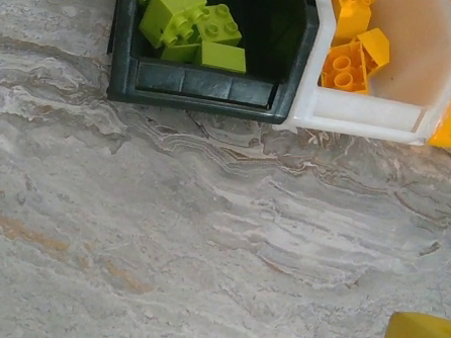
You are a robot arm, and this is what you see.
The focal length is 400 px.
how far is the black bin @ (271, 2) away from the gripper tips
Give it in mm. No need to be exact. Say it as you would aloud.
two hundred sixty-two millimetres

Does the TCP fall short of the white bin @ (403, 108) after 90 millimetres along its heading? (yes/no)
yes

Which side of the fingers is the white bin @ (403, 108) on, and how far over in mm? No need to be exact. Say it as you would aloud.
one hundred fifty-eight millimetres right

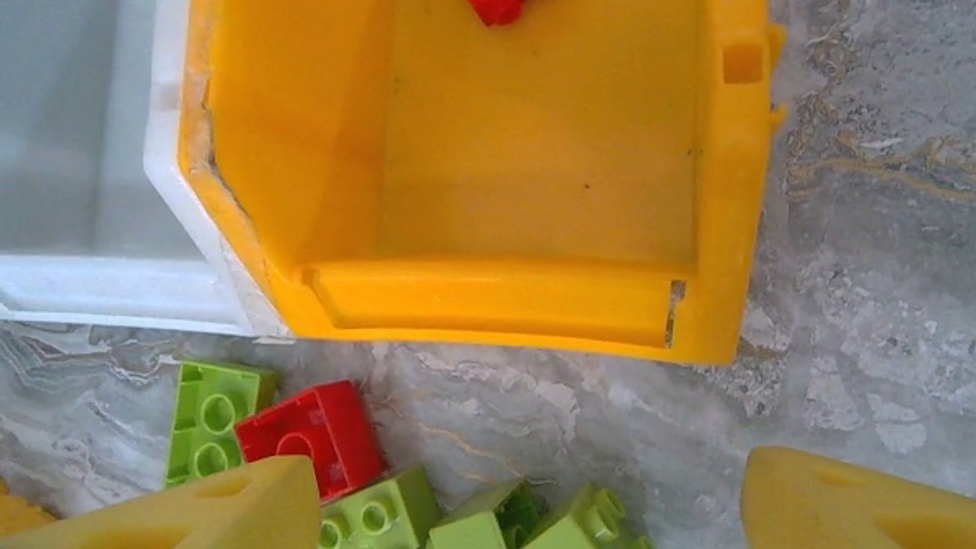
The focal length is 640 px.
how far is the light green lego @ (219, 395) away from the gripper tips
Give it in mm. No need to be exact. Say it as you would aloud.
one hundred fifty-four millimetres

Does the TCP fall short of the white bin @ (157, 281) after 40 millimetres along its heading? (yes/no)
yes

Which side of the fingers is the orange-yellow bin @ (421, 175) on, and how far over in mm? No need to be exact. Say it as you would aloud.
thirty-three millimetres left

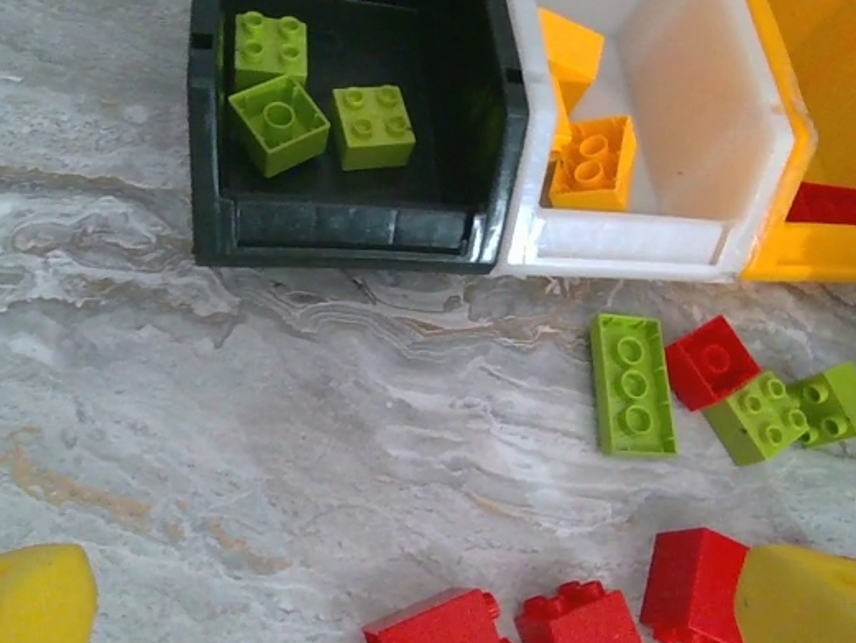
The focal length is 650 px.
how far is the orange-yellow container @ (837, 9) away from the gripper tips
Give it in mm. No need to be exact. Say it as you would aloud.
four hundred thirty-four millimetres

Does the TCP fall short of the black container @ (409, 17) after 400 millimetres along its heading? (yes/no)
no

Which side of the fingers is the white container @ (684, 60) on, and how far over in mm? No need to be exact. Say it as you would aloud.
one hundred thirty-five millimetres right

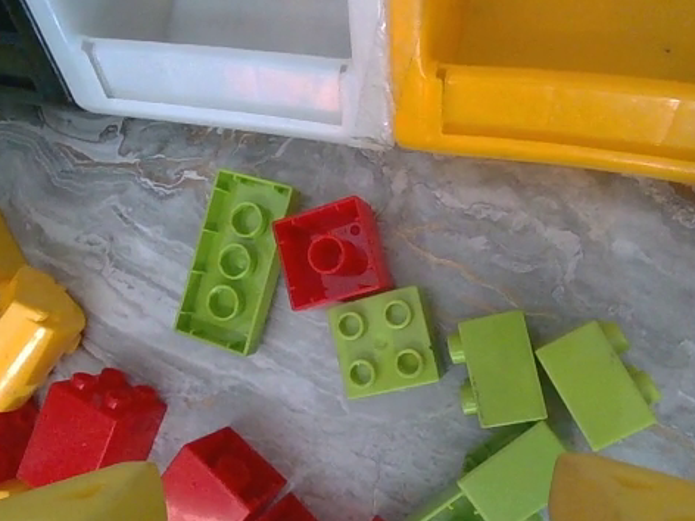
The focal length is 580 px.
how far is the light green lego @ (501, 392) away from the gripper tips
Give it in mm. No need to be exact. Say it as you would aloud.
eighty-three millimetres

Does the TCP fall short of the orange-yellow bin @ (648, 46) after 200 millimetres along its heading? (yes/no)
no

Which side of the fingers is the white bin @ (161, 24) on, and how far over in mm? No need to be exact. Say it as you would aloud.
seventy-seven millimetres left

